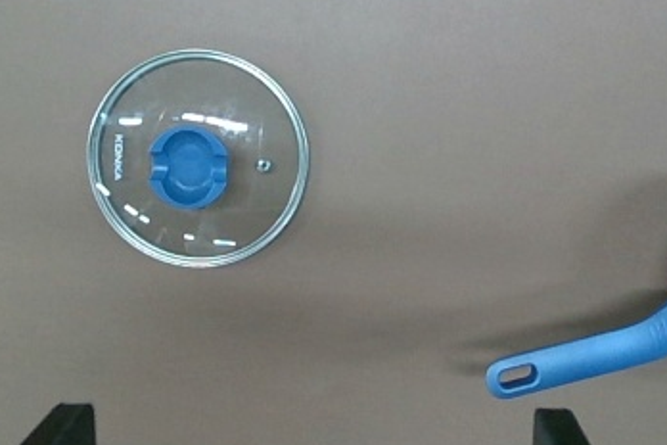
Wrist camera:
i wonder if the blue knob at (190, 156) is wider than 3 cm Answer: Yep.
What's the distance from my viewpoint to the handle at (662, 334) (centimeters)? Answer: 53 cm.
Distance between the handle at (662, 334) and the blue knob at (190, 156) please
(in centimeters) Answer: 37 cm.
